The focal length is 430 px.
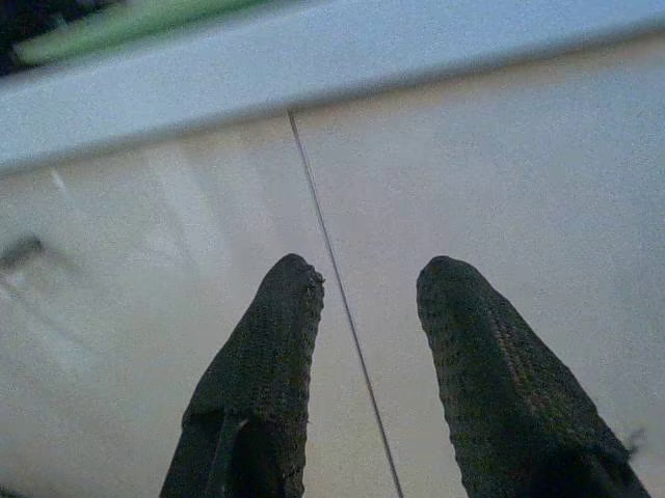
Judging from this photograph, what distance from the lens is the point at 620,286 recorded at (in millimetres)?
245

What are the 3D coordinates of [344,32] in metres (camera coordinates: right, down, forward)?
(0.003, -0.093, 0.178)

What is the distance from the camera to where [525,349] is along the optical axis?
0.219ft

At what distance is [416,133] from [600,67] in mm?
81

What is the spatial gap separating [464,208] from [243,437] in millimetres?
196

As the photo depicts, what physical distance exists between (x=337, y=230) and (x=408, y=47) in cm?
11.2

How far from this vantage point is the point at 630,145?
0.195 m

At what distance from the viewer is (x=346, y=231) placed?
0.254m

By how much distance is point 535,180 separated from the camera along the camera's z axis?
213 mm

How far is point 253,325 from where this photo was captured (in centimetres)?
7.2

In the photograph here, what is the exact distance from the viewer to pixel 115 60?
20.4 cm

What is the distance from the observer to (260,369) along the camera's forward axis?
0.065 meters

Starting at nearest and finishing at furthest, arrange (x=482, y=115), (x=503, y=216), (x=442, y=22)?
1. (x=442, y=22)
2. (x=482, y=115)
3. (x=503, y=216)

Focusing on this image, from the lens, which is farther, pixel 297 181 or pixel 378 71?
pixel 297 181

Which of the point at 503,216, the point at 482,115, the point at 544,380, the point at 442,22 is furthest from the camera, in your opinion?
the point at 503,216

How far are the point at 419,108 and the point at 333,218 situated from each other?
0.267 feet

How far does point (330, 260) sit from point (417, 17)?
147 millimetres

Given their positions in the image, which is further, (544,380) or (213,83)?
(213,83)

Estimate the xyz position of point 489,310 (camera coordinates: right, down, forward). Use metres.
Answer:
(0.027, 0.011, 0.074)

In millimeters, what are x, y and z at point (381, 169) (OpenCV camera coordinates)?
(24, -43, 225)

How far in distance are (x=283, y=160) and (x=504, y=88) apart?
0.116 meters

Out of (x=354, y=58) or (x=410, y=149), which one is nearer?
(x=354, y=58)

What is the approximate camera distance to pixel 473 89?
0.623 ft
